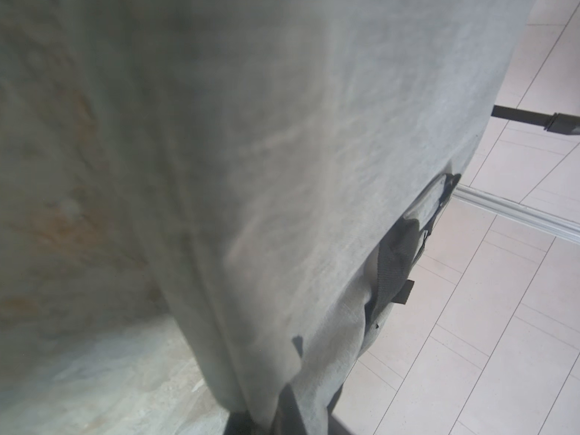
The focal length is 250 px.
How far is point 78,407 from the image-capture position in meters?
0.065

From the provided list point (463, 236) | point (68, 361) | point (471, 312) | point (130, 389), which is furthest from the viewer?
point (463, 236)

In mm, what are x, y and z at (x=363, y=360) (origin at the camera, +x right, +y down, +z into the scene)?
(216, 403, 759)

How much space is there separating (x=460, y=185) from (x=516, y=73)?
0.380m

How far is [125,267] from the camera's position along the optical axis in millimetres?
60

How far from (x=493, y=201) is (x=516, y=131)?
0.859 ft

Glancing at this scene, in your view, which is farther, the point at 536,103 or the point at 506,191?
the point at 506,191

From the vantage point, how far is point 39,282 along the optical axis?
0.152 ft

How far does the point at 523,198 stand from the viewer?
750 millimetres

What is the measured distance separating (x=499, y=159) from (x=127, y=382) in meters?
0.863

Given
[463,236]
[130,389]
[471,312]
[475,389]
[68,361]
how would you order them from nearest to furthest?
[68,361] < [130,389] < [475,389] < [471,312] < [463,236]

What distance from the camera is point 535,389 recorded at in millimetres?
652

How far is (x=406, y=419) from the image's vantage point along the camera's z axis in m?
0.686

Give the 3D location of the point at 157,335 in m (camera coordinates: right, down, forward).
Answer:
(-0.045, 0.037, 0.079)

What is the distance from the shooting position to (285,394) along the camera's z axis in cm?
7.3

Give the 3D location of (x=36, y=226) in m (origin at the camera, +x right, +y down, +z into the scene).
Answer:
(-0.049, 0.002, 0.043)

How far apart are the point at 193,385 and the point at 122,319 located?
6.6cm

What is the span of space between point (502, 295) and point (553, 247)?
0.182 m

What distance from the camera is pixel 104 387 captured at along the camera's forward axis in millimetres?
69

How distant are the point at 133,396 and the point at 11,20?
101 millimetres

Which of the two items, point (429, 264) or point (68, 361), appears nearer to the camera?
point (68, 361)

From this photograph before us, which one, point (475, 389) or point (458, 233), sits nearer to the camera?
point (475, 389)

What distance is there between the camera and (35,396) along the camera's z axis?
0.177ft
